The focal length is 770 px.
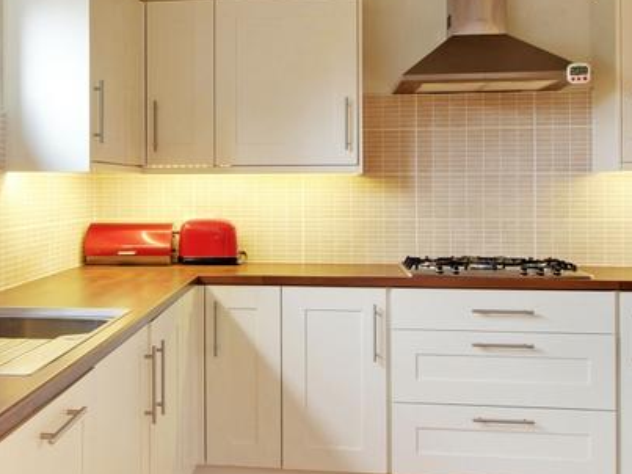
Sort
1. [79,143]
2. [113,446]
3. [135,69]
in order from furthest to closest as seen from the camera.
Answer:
1. [135,69]
2. [79,143]
3. [113,446]

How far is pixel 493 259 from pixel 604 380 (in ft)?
2.11

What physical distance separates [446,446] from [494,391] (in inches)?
11.1

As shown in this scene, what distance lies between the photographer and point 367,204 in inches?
143

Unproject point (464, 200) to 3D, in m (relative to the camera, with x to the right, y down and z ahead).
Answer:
(0.66, -0.17, 3.62)

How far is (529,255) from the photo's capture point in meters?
3.61

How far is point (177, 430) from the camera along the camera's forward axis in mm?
2669

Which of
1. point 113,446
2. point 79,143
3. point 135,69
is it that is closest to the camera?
point 113,446

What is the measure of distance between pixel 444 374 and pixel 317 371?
486 millimetres

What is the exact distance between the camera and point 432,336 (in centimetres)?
307

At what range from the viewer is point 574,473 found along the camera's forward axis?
3078 millimetres

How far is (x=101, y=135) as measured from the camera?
2766mm

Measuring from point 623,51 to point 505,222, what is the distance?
0.85 m

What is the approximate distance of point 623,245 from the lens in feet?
11.8

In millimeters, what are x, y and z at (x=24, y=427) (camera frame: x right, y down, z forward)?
(-500, 325, 1278)

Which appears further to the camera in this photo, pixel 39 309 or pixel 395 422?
pixel 395 422

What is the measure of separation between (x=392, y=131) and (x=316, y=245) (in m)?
0.63

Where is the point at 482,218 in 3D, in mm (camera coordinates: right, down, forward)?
(732, -86, 3620)

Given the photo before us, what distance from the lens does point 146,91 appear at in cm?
333

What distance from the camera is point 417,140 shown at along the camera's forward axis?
3613mm

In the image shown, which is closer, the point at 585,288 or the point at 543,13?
the point at 585,288

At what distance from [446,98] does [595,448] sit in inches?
62.3

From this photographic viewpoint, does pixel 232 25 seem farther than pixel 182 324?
Yes
